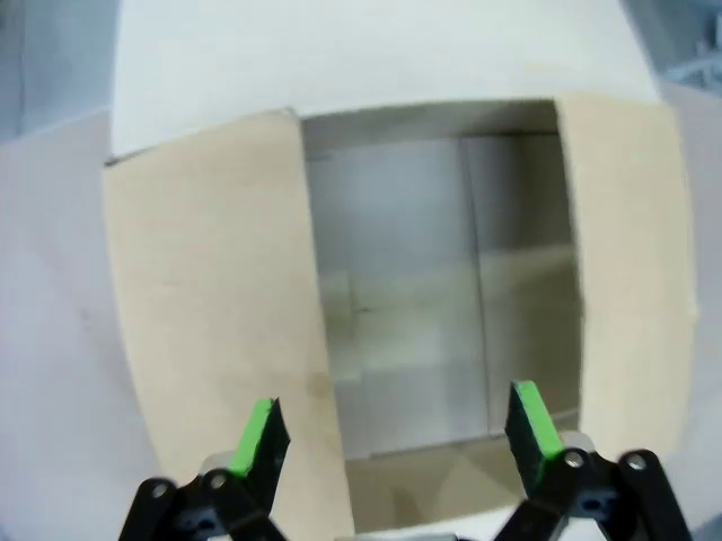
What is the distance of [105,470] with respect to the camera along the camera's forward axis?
0.32 m

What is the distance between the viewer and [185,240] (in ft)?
0.58

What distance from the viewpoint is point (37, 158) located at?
27.6cm

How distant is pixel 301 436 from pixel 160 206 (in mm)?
126

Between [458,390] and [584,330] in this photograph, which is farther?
[458,390]

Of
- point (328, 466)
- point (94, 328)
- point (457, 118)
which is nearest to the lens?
point (328, 466)

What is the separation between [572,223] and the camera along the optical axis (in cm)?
30.5

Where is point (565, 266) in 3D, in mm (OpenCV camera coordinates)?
(169, -8, 309)

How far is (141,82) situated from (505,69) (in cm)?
20.7

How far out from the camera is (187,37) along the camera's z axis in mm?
192

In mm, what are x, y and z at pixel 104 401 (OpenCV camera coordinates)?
(-233, 114, 309)

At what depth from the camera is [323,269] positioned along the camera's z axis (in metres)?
0.30

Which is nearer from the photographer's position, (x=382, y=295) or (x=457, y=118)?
(x=457, y=118)

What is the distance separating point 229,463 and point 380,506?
0.19m

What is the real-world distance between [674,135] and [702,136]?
202 mm

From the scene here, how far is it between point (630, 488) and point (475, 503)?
0.20 meters

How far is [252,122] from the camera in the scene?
156mm

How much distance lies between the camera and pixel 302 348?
6.53 inches

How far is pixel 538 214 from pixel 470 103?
13.4cm

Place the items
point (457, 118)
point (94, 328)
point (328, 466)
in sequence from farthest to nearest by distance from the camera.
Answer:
point (94, 328)
point (457, 118)
point (328, 466)

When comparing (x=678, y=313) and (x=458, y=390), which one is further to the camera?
(x=458, y=390)

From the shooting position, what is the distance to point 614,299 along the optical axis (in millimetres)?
181

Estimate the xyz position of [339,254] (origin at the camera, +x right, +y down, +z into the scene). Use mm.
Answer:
(-16, -17, 302)
